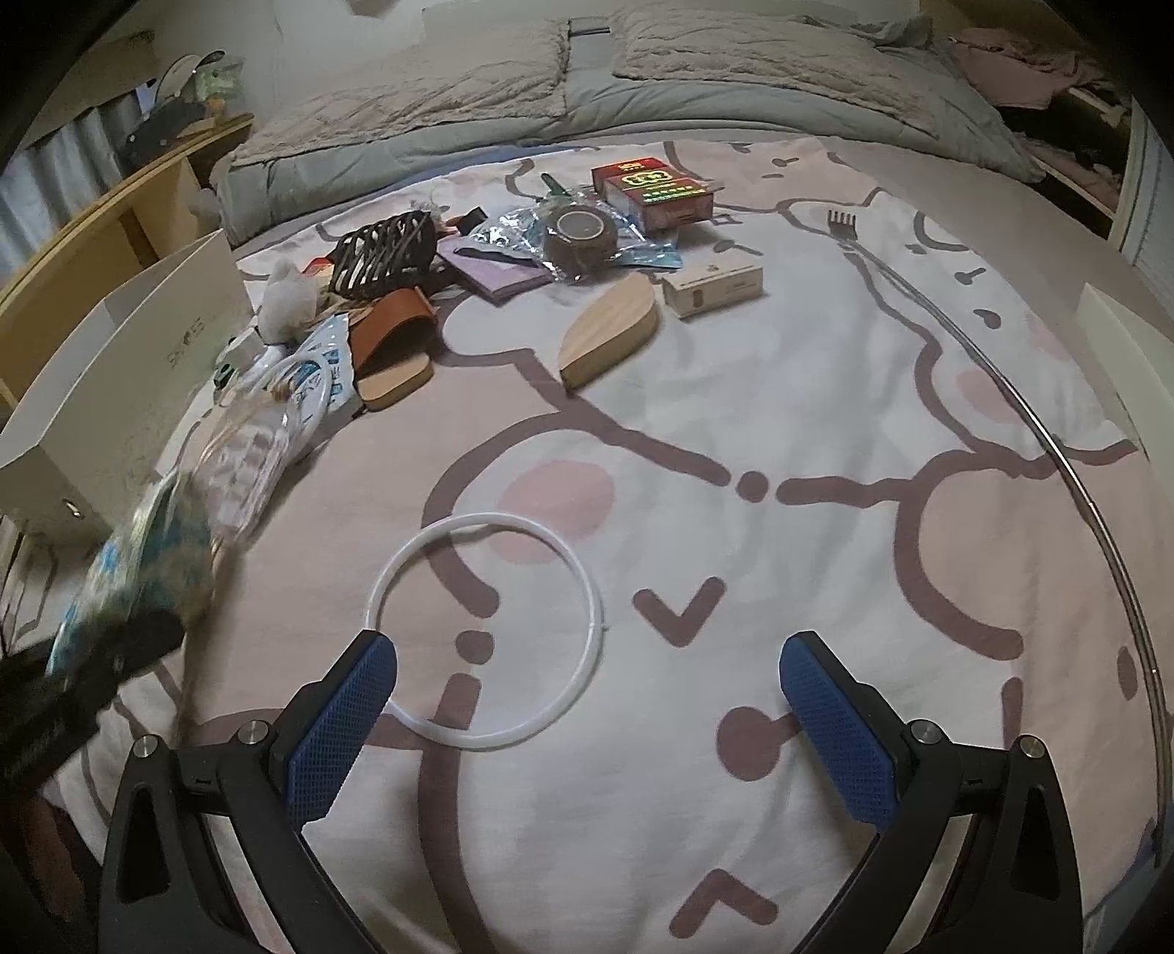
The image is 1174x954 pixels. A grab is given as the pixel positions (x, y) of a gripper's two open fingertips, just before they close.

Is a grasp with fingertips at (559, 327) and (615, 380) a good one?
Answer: Yes

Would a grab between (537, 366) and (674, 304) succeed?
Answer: No

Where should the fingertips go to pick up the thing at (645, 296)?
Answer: [[570, 321], [666, 344]]

